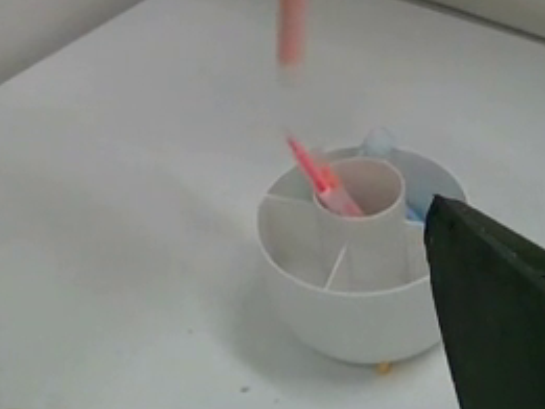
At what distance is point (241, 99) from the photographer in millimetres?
856

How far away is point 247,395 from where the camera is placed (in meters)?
0.59

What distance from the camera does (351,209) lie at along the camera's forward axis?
0.56 meters

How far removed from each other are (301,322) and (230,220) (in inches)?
6.94

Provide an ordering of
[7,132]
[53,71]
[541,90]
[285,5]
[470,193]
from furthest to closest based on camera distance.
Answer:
1. [53,71]
2. [7,132]
3. [541,90]
4. [470,193]
5. [285,5]

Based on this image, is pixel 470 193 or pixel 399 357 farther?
pixel 470 193

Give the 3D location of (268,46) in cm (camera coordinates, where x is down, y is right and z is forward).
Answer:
(-17.8, -0.5, 92.0)

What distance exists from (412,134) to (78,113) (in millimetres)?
357

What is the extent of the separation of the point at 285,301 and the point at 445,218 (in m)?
0.43

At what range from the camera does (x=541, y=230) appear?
66.9 cm

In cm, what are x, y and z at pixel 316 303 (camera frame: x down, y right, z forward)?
(6.3, 2.7, 54.4)

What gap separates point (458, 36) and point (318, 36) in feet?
0.50

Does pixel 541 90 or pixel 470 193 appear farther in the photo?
pixel 541 90

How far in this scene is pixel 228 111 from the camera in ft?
2.77

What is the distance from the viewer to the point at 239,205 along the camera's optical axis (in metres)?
0.74

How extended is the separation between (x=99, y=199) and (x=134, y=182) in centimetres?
3.7

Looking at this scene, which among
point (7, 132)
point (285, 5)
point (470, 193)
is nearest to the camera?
point (285, 5)

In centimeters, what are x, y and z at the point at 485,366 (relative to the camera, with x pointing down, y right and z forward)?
(2.3, 3.0, 12.3)

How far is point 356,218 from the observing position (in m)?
0.54

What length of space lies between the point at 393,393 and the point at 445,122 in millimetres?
297

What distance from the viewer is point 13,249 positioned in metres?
0.74

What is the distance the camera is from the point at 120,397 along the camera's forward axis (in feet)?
1.99

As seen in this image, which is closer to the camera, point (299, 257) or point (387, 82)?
point (299, 257)
